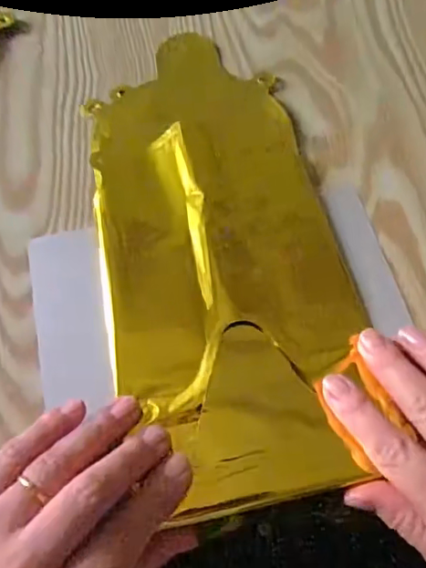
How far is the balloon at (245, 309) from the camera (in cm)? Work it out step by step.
Endpoints: (164, 40), (283, 500)
Actual size ≈ 26.8 cm
Size in pixels = √((283 − 164)² + (500 − 40)²) = 475 px
Focal length ≈ 550 px
Distance = focal length × actual size ÷ size in pixels = 550 × 26.8 ÷ 475 = 31.0 cm
